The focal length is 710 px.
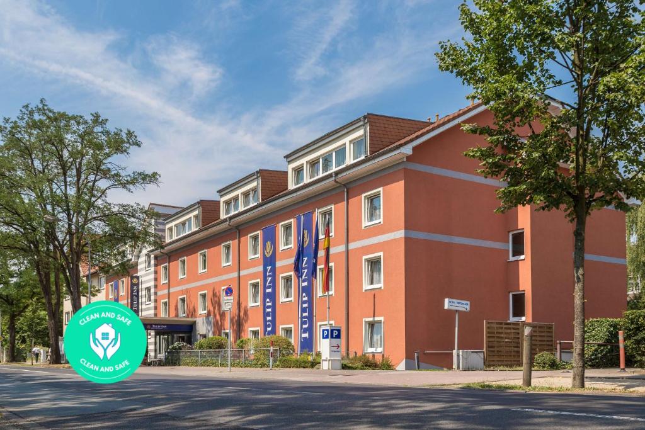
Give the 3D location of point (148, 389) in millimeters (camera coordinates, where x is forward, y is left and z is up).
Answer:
(16562, 4024, -4046)

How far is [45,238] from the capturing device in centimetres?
4278

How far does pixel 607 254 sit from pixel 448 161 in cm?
1053

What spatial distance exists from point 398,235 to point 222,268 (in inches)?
700

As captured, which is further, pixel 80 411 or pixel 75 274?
pixel 75 274

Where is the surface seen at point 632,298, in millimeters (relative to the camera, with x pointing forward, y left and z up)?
(48969, -21226, -5700)

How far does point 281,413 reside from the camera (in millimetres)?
10398

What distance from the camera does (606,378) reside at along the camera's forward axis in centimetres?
1889

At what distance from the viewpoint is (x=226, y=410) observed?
1121 cm

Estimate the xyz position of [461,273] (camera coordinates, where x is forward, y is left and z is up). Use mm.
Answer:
(30688, -5967, -2517)

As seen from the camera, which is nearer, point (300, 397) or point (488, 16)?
point (300, 397)

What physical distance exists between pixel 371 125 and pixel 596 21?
53.9 feet

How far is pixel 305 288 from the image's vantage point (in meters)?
34.9

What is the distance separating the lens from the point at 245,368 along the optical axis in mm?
32438

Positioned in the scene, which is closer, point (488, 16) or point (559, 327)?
point (488, 16)

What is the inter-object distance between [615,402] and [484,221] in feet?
67.9

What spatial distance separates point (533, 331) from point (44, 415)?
22313mm

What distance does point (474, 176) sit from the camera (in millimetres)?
31875

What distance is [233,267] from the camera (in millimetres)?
42906

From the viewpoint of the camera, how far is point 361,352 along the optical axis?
30.5 metres

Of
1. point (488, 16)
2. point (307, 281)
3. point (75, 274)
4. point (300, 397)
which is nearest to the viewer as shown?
point (300, 397)

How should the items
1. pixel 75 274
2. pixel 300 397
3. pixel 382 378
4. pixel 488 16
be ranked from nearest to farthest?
pixel 300 397 → pixel 488 16 → pixel 382 378 → pixel 75 274

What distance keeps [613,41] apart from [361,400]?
9.65 metres
